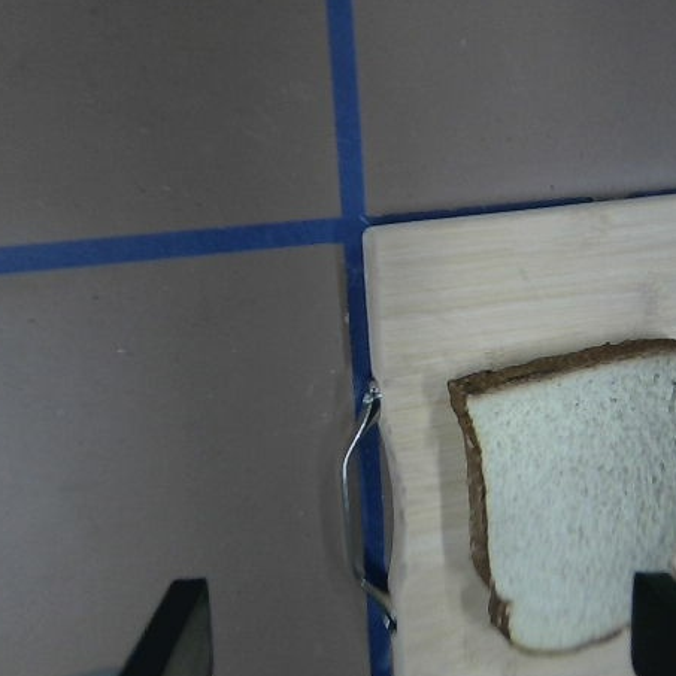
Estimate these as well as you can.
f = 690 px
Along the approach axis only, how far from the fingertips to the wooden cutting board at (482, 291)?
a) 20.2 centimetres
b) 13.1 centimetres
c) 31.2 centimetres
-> b) 13.1 centimetres
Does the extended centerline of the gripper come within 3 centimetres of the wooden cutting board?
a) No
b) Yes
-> a) No
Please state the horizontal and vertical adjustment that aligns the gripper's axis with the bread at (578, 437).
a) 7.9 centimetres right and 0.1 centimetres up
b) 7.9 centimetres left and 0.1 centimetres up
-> a) 7.9 centimetres right and 0.1 centimetres up
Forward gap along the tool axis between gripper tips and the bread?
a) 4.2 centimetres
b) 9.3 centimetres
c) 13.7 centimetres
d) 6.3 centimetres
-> c) 13.7 centimetres
